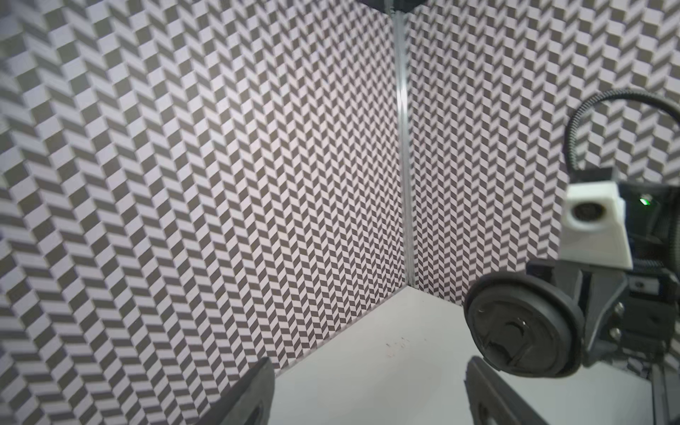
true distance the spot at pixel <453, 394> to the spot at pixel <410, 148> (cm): 72
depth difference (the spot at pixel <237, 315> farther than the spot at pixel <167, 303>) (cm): 10
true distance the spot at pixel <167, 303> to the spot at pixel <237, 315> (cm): 15
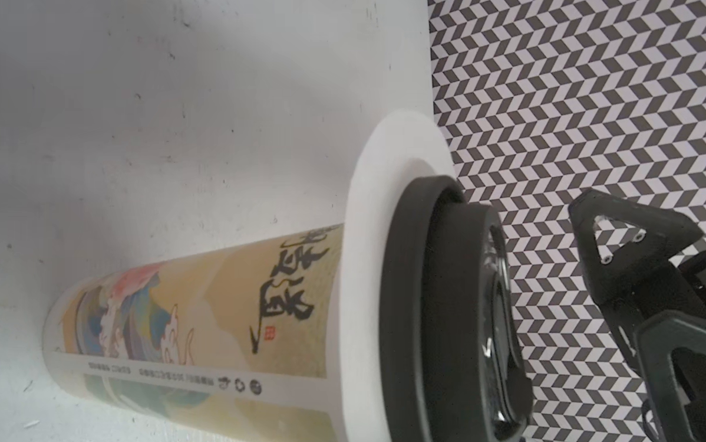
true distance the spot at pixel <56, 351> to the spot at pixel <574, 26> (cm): 86
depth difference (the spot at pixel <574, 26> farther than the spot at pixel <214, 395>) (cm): 63
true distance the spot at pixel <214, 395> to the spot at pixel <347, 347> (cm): 6
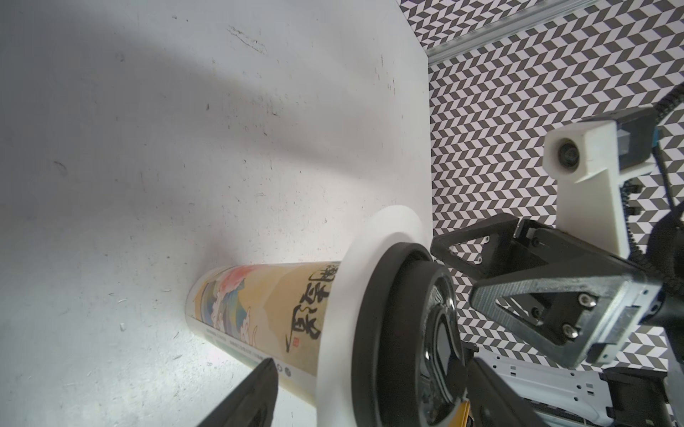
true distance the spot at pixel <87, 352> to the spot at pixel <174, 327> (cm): 5
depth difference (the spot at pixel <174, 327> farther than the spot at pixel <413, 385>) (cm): 11
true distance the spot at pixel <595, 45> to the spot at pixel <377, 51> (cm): 53
